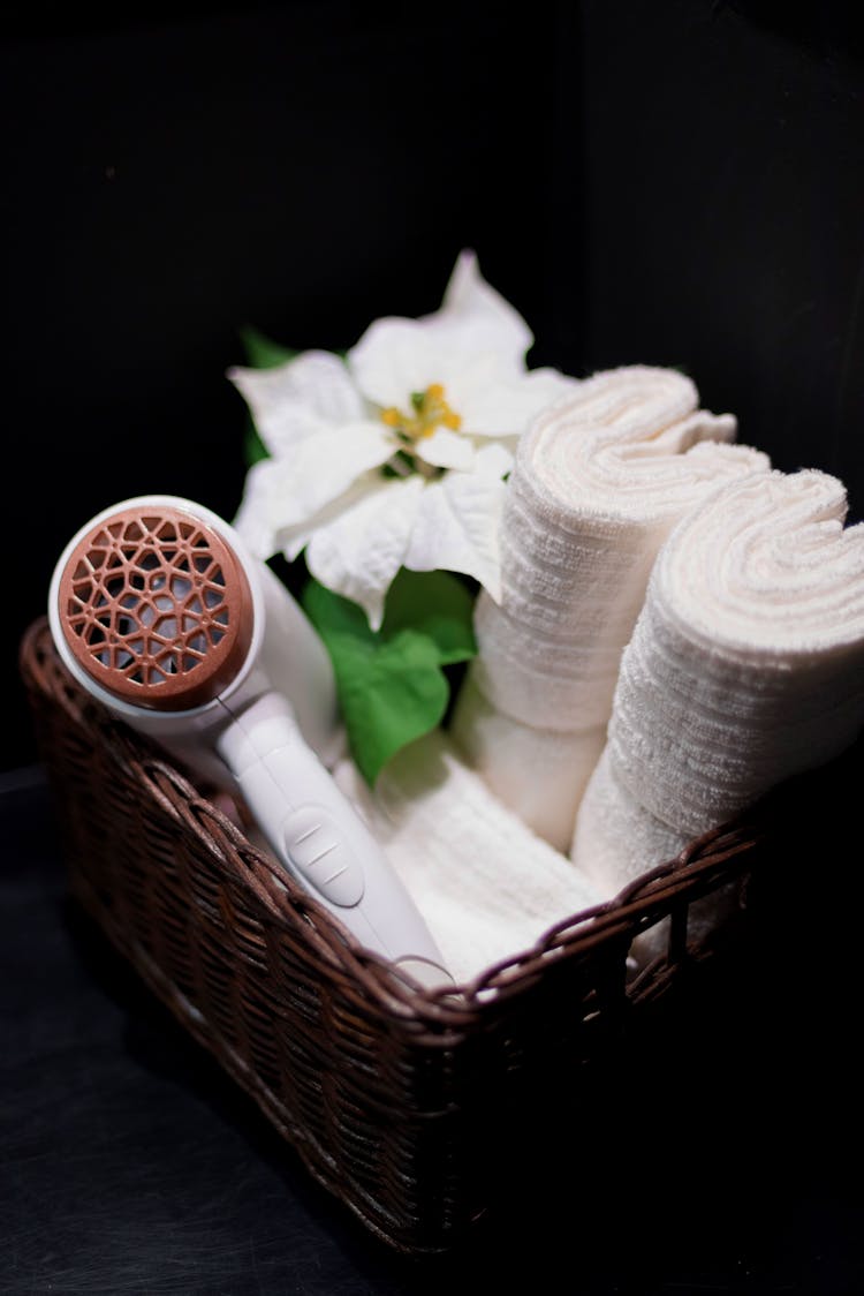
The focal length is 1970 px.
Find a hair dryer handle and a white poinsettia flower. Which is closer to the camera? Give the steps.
Hair dryer handle: at (325, 837), depth: about 78.2 cm
White poinsettia flower: at (394, 446), depth: about 87.2 cm
Depths: 78.2 < 87.2
Answer: hair dryer handle
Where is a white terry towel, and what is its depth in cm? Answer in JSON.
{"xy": [580, 579], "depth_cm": 78.7}
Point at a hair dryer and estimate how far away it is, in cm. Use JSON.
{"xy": [230, 698], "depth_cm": 79.2}
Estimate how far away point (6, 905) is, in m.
0.976
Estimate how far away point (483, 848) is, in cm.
83.3
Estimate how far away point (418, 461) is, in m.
0.883
